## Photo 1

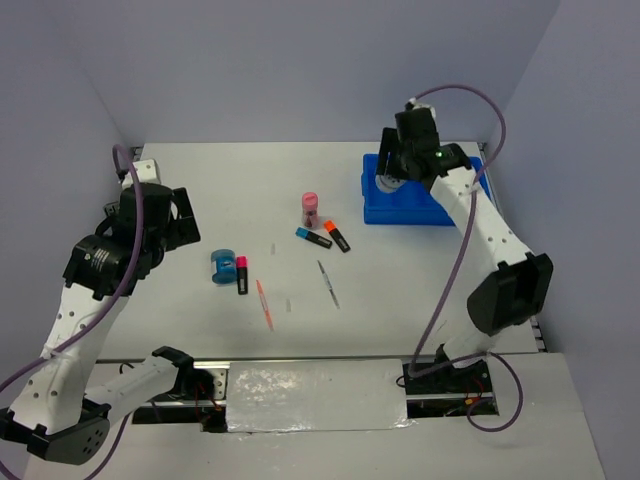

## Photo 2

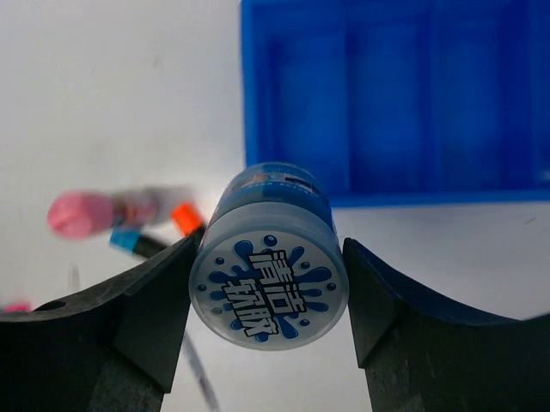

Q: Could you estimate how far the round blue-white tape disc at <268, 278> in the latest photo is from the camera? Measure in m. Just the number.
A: 0.127
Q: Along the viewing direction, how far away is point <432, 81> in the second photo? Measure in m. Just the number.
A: 0.350
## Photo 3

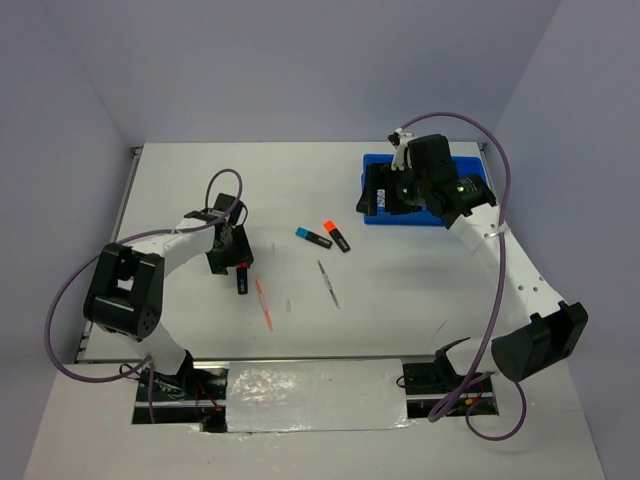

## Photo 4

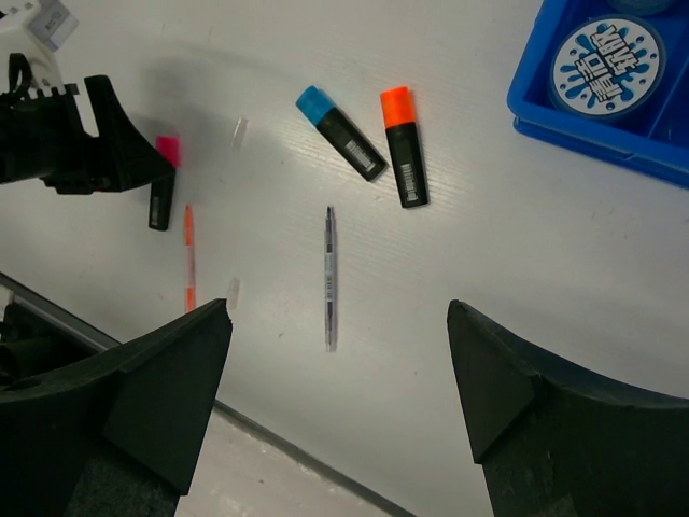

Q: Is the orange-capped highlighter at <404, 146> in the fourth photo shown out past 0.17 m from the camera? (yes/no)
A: Yes.
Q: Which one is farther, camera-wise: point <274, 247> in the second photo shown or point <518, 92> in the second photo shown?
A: point <518, 92> in the second photo shown
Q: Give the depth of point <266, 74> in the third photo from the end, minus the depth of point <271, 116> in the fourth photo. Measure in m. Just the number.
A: -0.064
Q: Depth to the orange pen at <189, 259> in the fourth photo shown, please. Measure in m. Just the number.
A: 0.478
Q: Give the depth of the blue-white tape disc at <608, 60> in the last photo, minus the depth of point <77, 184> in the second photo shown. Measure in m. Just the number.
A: -0.156
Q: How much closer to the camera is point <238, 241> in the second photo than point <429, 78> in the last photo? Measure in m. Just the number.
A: 0.251
